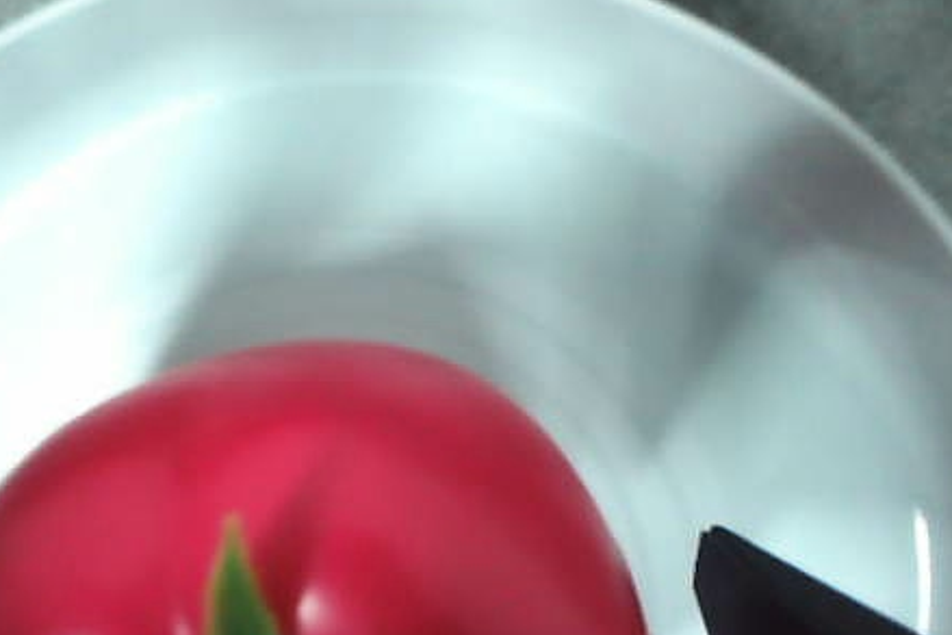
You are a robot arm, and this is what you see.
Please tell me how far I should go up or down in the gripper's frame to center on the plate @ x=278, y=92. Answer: Up: 54 millimetres
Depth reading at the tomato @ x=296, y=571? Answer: About 77 millimetres
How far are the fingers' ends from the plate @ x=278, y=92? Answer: About 63 millimetres
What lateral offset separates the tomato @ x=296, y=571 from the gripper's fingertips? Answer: Left: 4 millimetres
